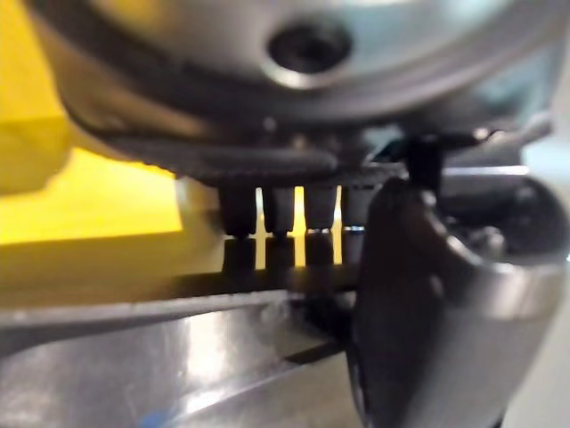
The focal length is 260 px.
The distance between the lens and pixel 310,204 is 5 inches.
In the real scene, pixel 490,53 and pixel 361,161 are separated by 1 inch, point to point.
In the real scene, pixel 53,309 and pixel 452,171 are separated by 4 inches, point to point.
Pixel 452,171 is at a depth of 2 inches.
